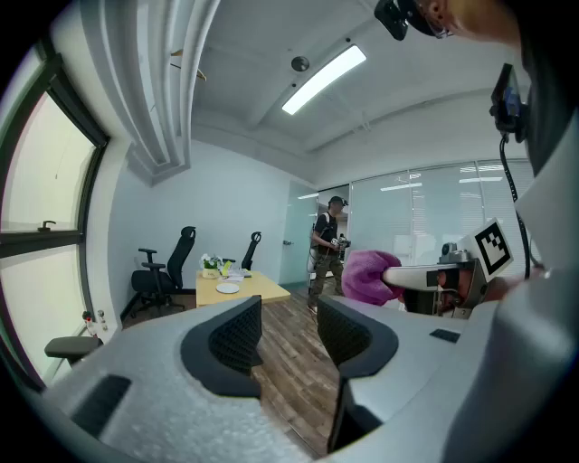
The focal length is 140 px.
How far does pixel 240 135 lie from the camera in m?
2.320

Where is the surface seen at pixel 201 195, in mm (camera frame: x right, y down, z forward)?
(-1399, -542, 1932)

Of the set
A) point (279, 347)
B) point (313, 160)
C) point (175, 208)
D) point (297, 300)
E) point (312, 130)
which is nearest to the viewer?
point (279, 347)

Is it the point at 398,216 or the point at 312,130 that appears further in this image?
the point at 312,130

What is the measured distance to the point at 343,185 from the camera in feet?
9.420

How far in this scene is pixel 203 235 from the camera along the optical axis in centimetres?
195.6

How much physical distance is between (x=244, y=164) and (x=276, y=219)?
4.000 feet

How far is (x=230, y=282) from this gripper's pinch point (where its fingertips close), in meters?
1.022

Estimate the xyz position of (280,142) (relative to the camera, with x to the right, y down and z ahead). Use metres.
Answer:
(-0.221, -2.025, 2.860)

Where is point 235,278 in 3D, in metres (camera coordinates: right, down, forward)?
(-0.433, 0.396, 1.030)

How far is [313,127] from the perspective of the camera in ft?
8.691

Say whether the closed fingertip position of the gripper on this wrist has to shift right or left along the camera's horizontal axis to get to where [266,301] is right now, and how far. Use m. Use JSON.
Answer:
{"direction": "left", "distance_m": 0.155}

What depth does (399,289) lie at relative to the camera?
142 millimetres

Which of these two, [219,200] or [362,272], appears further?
[219,200]

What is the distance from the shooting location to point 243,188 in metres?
2.337

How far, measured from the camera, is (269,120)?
2487 mm

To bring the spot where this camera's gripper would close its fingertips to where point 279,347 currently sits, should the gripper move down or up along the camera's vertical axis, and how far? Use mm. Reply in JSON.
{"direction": "down", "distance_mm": 1155}

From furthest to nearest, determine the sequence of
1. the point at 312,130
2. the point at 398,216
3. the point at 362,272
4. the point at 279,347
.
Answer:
1. the point at 312,130
2. the point at 398,216
3. the point at 279,347
4. the point at 362,272

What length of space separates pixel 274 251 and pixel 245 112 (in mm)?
2887

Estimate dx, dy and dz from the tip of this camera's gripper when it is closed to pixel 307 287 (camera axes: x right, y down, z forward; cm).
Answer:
(41.4, 132.7, 304.0)

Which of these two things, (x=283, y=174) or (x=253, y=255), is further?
(x=283, y=174)

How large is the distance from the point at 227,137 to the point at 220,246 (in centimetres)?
200.8

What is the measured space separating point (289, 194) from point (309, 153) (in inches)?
59.34

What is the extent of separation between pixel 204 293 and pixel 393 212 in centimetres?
267.6

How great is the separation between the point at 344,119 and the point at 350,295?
3.238 m

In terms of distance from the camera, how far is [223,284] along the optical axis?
887 mm

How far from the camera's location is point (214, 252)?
206.0cm
